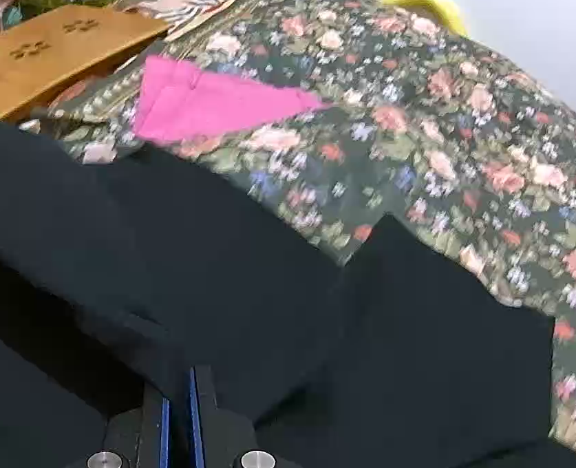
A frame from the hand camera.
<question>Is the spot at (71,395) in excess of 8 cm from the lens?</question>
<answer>yes</answer>
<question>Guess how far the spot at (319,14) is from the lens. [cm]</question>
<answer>~69.8 cm</answer>
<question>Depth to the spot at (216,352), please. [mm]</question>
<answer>~184 mm</answer>
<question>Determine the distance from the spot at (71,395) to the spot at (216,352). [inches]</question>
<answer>~2.7 in</answer>
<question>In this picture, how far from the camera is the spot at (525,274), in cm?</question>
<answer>~36.6 cm</answer>
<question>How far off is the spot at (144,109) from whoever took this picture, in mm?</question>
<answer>~490 mm</answer>
